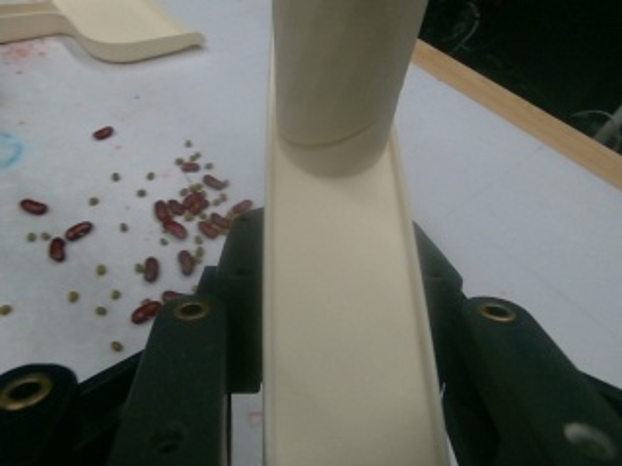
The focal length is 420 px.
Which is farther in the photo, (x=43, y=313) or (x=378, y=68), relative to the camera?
(x=43, y=313)

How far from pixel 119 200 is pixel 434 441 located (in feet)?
0.798

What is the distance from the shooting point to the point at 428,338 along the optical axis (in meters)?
0.072

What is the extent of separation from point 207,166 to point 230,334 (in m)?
0.234

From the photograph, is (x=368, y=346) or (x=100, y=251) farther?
(x=100, y=251)

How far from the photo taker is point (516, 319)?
7.2 centimetres

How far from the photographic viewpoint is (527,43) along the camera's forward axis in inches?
65.53

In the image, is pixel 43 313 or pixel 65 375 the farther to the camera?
pixel 43 313

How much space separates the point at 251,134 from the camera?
0.324 m

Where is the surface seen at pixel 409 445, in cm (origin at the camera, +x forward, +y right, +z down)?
(6.3, 1.4, 3.2)

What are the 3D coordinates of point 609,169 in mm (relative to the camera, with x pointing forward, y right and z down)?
(409, 278, -59)

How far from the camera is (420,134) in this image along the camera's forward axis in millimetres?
365

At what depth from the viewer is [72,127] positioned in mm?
293

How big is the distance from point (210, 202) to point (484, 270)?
0.182 meters

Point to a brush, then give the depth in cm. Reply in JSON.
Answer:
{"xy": [341, 292], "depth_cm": 7.8}

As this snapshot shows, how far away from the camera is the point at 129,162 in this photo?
0.921 ft

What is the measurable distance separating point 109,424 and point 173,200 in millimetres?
213

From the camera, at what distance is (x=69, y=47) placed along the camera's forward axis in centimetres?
35.8
